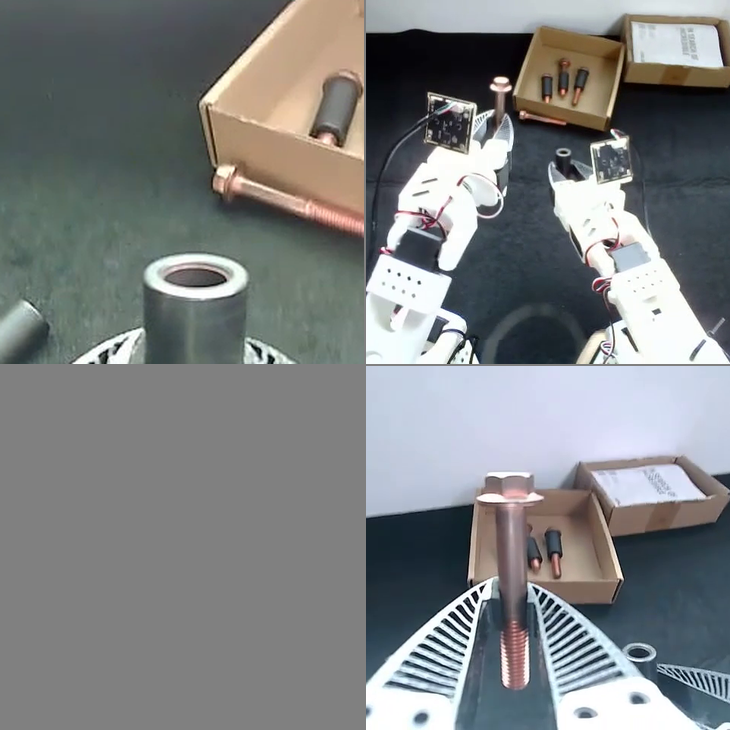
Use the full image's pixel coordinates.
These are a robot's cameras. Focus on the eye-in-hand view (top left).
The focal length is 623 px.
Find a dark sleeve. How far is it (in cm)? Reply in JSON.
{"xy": [195, 355], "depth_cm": 11.1}
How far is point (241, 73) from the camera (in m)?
0.312
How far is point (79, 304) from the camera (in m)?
0.297
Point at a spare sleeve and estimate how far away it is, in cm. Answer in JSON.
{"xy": [2, 342], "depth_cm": 27.0}
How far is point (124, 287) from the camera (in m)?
0.298
